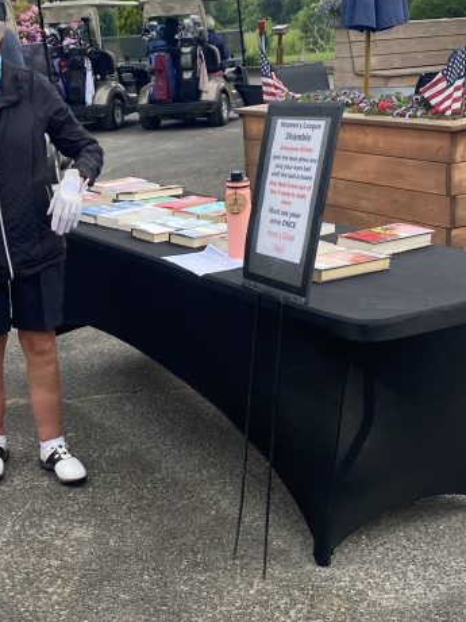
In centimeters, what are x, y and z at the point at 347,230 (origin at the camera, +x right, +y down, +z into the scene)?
(46, -33, 400)

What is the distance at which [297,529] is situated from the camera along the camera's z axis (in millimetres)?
3550

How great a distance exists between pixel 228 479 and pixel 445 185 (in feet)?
8.53

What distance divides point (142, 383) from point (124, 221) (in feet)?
3.81

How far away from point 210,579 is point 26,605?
60cm

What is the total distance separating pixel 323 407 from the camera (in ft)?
10.5

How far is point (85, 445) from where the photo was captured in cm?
429

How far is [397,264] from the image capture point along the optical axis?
3.50 m

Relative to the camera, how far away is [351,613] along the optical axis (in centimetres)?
302

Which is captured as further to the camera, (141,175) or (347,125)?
(141,175)

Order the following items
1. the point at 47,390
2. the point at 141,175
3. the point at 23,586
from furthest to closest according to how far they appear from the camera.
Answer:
the point at 141,175 → the point at 47,390 → the point at 23,586

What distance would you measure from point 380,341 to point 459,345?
1.47 ft

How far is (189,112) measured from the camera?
1527 cm

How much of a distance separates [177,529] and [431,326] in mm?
1244

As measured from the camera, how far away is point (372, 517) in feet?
11.1

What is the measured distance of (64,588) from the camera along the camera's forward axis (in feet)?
10.4

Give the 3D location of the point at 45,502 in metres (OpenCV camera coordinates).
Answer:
(-0.74, 0.75, 3.78)

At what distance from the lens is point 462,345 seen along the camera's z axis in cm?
321

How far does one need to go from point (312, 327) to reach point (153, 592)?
993 millimetres

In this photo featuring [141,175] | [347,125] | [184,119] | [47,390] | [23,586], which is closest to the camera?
[23,586]

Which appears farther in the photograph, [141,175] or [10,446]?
[141,175]

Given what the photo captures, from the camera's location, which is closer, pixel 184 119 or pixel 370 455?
pixel 370 455

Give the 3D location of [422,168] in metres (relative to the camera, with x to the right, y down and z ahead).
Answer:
(1.11, -0.85, 5.87)
